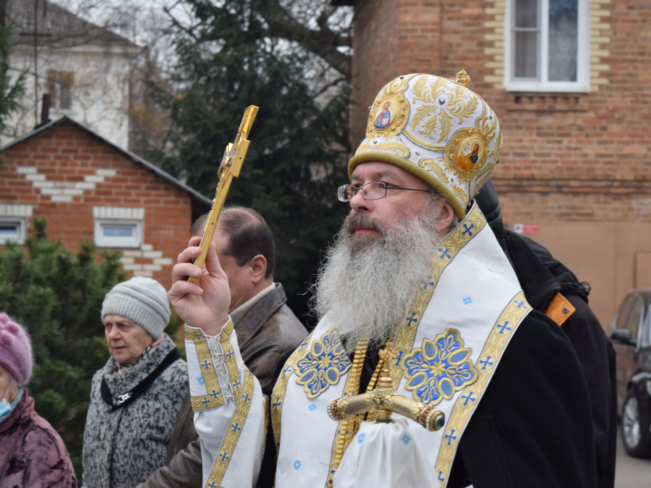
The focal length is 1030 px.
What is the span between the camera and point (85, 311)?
258 inches

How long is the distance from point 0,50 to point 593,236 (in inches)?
343

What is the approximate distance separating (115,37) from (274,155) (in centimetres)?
991

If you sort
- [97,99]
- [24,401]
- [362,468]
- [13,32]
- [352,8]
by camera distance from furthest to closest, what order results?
[97,99] → [352,8] → [13,32] → [24,401] → [362,468]

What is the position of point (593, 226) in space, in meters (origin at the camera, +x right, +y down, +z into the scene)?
(3.98, -0.26, 15.32)

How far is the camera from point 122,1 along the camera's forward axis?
24.0m

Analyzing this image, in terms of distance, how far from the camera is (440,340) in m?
2.41

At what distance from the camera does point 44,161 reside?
14.1 meters

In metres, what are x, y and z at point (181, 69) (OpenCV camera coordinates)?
(-2.53, -3.06, 18.11)

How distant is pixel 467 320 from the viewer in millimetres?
2385

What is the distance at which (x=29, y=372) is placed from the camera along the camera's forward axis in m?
3.81

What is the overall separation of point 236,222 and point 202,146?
1400cm

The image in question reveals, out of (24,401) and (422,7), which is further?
(422,7)

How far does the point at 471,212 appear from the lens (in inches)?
100

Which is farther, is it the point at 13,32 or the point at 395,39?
the point at 395,39

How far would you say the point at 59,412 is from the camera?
5982 millimetres

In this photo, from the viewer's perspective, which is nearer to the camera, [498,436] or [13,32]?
[498,436]

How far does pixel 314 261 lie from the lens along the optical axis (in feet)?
56.5

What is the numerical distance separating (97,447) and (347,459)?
2.19 meters

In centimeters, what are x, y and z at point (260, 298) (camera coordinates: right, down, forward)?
(-23, 19, 365)

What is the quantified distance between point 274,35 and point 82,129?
5.10 meters

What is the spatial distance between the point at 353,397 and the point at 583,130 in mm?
13820

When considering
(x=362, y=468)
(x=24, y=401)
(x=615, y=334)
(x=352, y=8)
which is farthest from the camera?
(x=352, y=8)
